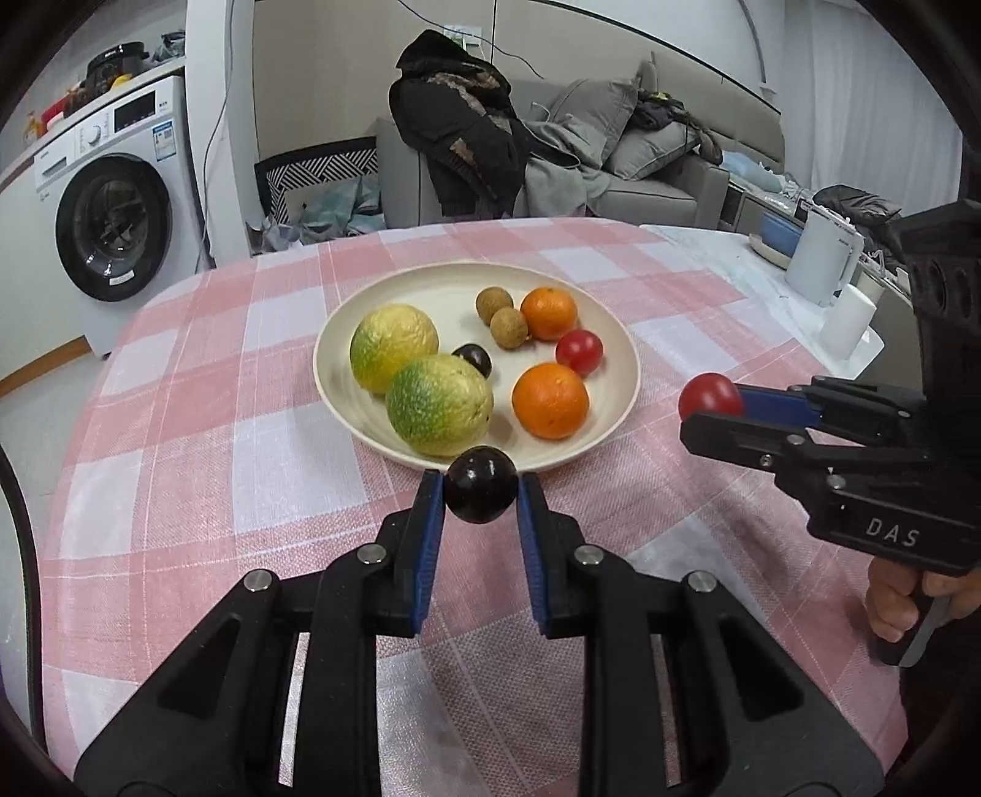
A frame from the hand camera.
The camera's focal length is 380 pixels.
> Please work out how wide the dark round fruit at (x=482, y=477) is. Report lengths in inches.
Around 1 inch.
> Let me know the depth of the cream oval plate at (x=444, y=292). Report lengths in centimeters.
Around 29 centimeters.
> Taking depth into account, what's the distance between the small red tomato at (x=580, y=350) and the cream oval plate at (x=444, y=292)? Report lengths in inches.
Around 5 inches.
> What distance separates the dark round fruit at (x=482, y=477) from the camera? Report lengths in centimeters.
Around 11 centimeters.
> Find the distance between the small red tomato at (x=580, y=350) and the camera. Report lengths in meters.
Around 0.22 meters.
